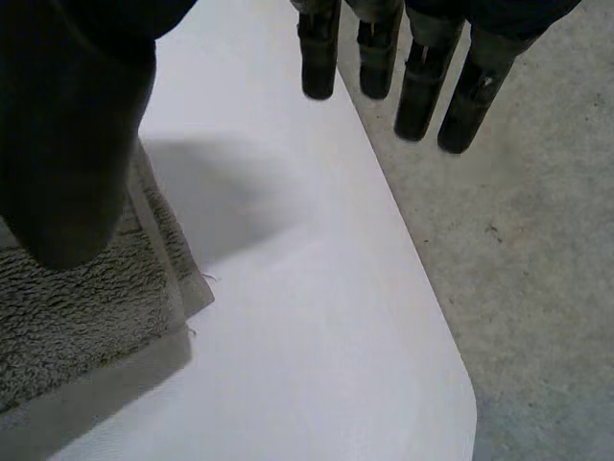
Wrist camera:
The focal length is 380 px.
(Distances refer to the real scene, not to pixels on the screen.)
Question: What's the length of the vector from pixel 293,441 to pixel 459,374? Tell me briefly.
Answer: Around 38.6 cm.

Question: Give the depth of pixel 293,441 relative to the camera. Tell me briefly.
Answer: Approximately 22.9 cm.

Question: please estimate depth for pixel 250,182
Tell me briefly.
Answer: 27.8 cm or so.

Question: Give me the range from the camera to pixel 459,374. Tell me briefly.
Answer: Somewhere near 53.2 cm.

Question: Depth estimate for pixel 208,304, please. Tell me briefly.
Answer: Close to 20.9 cm.

